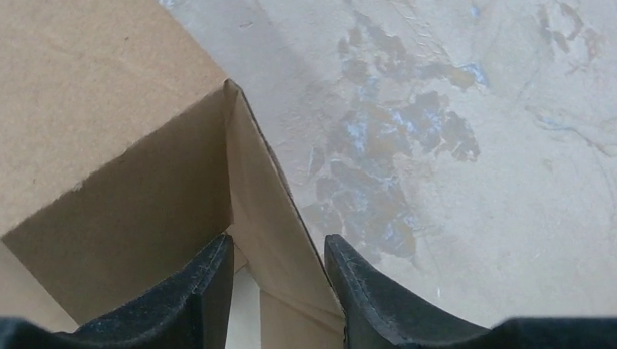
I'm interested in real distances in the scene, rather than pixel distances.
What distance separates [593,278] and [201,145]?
31.3 cm

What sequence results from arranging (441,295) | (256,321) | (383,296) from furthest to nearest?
(441,295)
(256,321)
(383,296)

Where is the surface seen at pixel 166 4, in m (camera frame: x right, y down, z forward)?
(-0.095, -0.113, 0.289)

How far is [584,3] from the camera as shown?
35.5 cm

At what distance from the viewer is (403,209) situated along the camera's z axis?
0.300 metres

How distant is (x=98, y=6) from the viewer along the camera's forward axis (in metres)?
0.126

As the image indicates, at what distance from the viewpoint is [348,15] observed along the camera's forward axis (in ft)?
1.030

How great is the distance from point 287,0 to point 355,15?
49 millimetres

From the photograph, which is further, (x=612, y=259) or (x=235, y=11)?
(x=612, y=259)

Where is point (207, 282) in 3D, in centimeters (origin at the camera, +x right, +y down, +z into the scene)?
(-2.3, 2.5, 9.8)

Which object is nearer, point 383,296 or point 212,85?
point 383,296

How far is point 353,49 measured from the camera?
31.1 centimetres

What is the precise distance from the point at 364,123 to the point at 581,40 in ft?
0.620

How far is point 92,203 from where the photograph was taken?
0.120 m

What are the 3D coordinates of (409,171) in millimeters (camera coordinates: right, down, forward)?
(69, -1, 305)

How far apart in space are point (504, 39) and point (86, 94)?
12.18 inches

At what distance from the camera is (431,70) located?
320 millimetres

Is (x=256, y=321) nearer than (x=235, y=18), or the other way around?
(x=256, y=321)

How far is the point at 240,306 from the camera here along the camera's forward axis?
26.6 centimetres

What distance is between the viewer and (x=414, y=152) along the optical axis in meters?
0.308

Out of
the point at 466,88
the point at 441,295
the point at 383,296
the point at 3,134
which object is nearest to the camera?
the point at 383,296

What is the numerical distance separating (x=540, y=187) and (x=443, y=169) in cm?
7.5

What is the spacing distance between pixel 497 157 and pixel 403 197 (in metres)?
0.077
